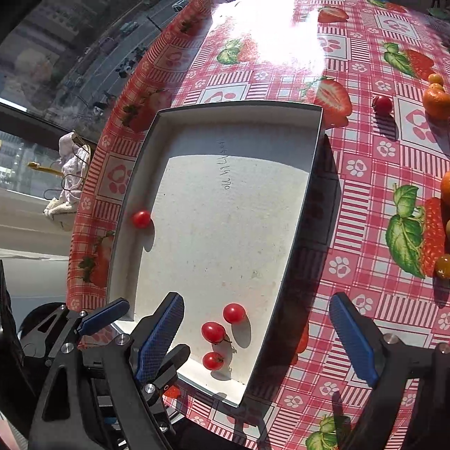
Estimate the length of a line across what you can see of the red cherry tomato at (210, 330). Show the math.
Actual size: about 2.5 cm
Opposite edges: (201, 326), (224, 338)
Apparent size = sqrt((224 - 201)^2 + (338 - 326)^2) = 26 px
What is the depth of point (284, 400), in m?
0.178
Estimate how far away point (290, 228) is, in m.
0.191
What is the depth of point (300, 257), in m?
0.189
